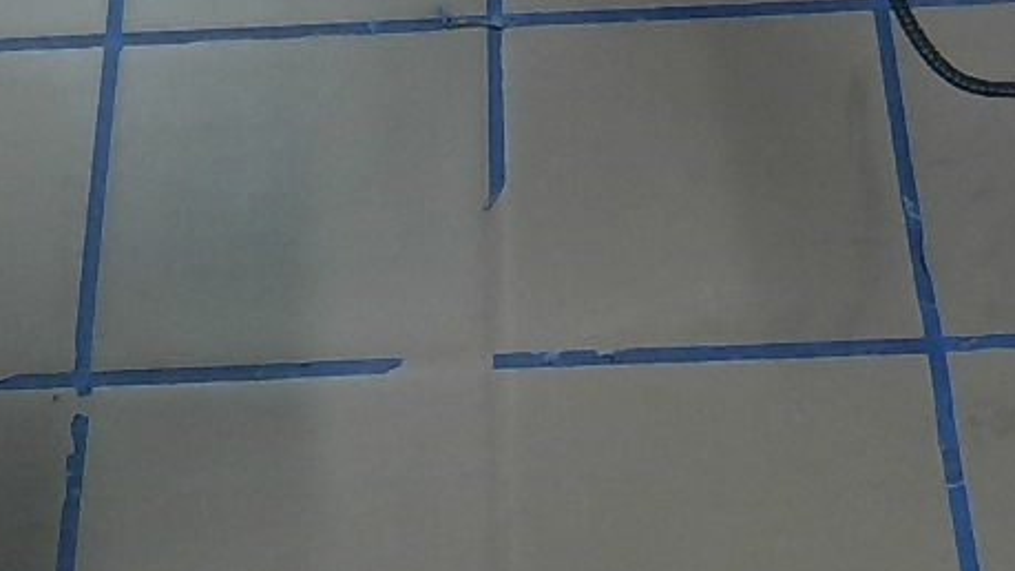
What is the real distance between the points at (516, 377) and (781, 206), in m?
0.19
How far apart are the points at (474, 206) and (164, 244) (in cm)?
18.9
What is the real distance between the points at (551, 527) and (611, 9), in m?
0.35
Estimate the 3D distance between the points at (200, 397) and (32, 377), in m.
0.10
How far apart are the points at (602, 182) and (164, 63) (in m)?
0.29
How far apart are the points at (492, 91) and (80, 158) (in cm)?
25.9
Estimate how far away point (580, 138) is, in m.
0.95
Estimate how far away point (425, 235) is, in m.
0.92
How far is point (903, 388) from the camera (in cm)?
86.6
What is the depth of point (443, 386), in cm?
88.1
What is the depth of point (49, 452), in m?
0.88
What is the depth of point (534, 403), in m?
0.87
